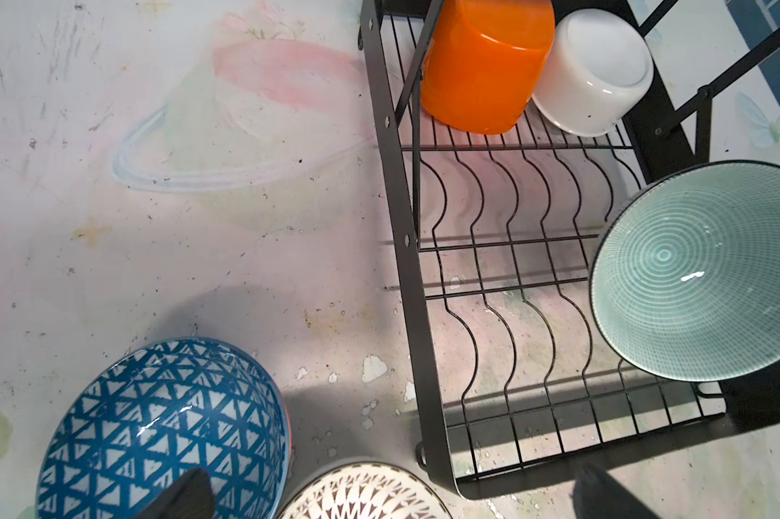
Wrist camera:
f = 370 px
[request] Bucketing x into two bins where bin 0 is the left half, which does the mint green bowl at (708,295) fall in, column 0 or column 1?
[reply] column 1
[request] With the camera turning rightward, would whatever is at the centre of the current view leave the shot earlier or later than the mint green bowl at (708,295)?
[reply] earlier
